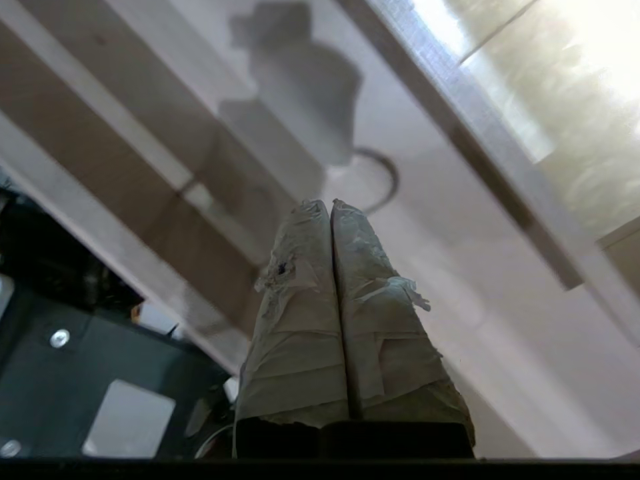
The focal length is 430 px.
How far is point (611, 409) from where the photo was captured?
1.668 ft

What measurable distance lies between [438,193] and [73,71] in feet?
1.107

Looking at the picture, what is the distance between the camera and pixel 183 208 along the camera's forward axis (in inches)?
12.36

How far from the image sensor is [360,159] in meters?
0.431

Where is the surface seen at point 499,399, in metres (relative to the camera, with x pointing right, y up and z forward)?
(0.212, -0.190, 0.522)

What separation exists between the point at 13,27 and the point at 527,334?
543 mm

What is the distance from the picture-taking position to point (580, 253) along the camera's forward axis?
31.7 cm

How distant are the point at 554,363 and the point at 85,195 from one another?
1.639 feet

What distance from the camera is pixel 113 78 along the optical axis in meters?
0.330

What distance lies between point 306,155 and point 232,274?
6.63 inches

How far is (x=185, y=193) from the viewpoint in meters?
0.325

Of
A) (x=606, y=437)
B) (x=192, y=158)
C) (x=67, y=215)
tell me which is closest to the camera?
(x=67, y=215)

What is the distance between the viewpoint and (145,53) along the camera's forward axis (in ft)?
1.266

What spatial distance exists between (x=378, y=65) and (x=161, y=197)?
23.1cm

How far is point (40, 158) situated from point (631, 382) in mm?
604

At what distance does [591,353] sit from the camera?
48.4 cm

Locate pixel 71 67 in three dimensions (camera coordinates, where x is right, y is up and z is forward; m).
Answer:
(-0.183, 0.128, 0.301)

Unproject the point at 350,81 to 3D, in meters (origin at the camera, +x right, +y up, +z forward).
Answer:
(0.027, 0.149, 0.403)

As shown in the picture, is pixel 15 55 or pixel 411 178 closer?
pixel 15 55

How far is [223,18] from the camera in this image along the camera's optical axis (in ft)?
1.273

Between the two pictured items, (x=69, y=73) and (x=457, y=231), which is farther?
(x=457, y=231)

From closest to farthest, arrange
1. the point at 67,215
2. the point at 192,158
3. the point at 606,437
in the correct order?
the point at 67,215, the point at 192,158, the point at 606,437

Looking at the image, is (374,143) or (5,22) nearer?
(5,22)
